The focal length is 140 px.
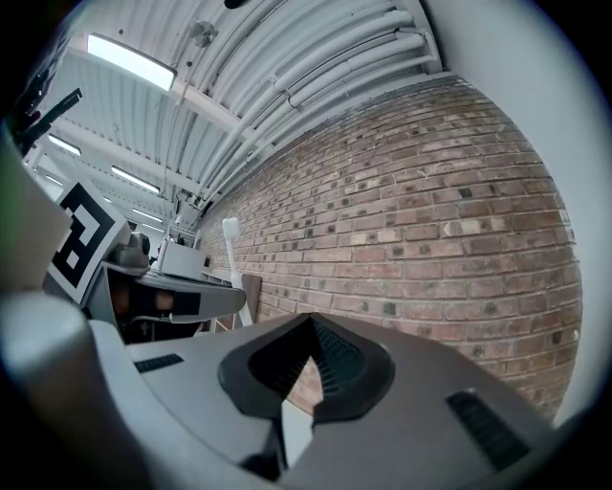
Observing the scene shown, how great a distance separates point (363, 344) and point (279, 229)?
816 mm

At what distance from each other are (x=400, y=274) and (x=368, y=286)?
0.352 ft

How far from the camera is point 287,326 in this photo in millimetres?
86

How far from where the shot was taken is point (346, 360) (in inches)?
2.55

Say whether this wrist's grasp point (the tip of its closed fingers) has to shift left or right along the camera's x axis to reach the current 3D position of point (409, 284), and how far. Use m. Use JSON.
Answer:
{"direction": "right", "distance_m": 0.298}

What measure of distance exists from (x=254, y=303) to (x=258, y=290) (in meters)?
0.078

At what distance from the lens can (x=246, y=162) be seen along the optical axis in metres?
1.395

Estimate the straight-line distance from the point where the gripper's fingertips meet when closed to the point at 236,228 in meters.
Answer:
0.113

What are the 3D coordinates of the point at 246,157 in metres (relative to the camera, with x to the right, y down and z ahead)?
(-0.702, -0.953, 1.371)

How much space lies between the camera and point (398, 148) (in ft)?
1.655

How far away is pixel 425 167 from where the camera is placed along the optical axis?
1.367ft

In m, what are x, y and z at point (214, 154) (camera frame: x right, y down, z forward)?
(-1.414, -1.330, 1.710)

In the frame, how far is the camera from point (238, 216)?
1.364 meters

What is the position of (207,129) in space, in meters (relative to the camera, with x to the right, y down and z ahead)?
(-1.291, -1.448, 1.312)

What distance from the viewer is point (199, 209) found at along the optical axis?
8.428ft

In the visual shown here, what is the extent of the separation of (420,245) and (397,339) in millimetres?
429

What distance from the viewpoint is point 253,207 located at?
3.872 feet

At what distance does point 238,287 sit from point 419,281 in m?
0.449

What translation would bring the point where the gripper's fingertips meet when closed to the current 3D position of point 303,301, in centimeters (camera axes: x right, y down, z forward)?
(-2.2, 18.8, 47.7)

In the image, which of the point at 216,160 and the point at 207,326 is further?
the point at 216,160

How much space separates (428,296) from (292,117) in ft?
4.643

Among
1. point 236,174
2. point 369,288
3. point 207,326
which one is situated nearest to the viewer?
point 369,288

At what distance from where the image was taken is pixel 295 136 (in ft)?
3.727

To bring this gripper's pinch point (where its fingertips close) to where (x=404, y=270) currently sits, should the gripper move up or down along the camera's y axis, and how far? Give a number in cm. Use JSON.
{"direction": "down", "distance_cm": 2.5}

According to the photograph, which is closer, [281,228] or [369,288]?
[369,288]

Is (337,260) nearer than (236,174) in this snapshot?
Yes

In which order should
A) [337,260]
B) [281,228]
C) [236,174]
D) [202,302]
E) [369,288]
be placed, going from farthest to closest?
[236,174]
[281,228]
[337,260]
[369,288]
[202,302]
